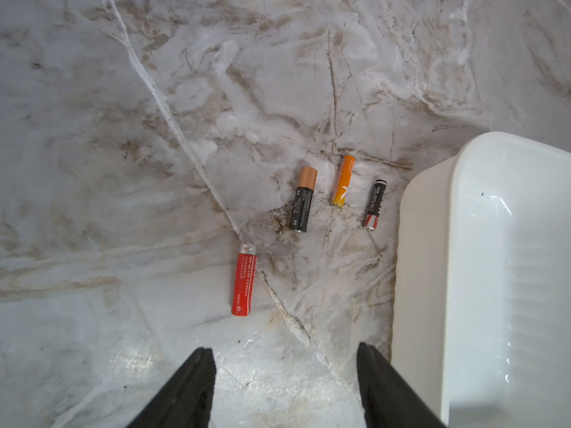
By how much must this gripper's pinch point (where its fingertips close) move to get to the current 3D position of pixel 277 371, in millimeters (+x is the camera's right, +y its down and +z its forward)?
(-7, 59, 87)

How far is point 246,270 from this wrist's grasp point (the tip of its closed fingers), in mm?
86

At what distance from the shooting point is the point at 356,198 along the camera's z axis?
214mm

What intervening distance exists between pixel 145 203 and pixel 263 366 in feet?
0.460

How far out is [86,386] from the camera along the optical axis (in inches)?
5.84

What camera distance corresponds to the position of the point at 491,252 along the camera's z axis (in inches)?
9.73

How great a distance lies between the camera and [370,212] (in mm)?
209

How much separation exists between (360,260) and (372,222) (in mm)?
32

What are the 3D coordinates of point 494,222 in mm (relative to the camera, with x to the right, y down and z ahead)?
(221, 9, 253)

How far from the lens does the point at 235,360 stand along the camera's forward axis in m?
0.173

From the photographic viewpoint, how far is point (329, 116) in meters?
0.215

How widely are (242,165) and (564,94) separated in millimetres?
421

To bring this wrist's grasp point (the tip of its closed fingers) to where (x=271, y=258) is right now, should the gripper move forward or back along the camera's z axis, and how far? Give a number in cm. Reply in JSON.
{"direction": "forward", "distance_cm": 9.5}

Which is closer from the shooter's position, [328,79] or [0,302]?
[0,302]

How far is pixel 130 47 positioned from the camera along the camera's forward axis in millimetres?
176

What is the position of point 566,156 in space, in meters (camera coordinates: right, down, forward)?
(0.229, -0.044, 0.196)

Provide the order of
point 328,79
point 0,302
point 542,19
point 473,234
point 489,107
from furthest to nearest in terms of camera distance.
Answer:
point 542,19 > point 489,107 > point 473,234 > point 328,79 > point 0,302

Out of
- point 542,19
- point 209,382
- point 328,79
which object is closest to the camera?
point 209,382

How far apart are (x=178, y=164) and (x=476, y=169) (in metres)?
0.259

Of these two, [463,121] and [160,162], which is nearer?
[160,162]

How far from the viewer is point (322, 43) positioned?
22.0cm

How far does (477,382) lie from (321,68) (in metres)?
0.314

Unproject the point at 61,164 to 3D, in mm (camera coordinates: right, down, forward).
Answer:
(-145, -30, 158)

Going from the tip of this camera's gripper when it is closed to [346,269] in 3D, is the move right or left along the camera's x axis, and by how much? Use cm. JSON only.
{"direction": "right", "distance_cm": 5.1}

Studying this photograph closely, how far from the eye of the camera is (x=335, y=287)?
20.0cm

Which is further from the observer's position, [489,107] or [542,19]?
[542,19]

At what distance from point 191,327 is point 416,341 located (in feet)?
0.540
